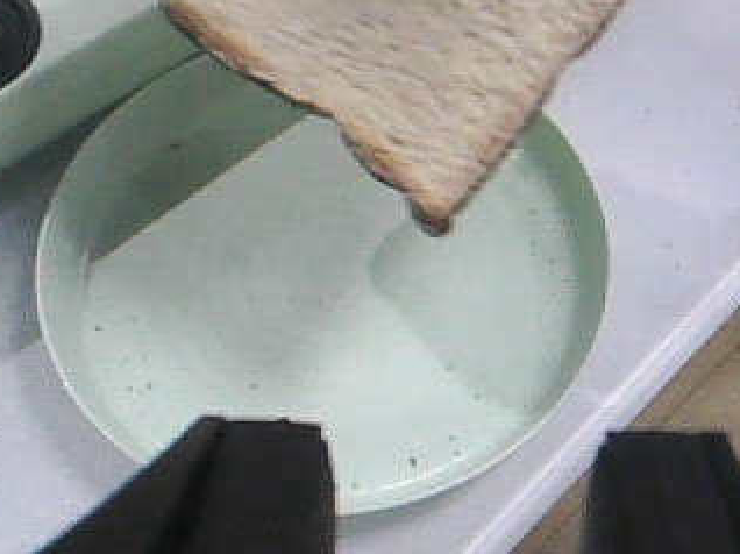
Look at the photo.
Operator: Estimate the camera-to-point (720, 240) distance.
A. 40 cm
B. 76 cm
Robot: A
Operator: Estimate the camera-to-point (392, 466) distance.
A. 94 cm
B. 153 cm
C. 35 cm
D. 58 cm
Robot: C
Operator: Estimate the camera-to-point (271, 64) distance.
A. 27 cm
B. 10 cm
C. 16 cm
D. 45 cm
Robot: A
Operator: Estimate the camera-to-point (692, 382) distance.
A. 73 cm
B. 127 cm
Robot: B
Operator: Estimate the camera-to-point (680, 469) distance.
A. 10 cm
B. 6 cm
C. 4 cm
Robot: A
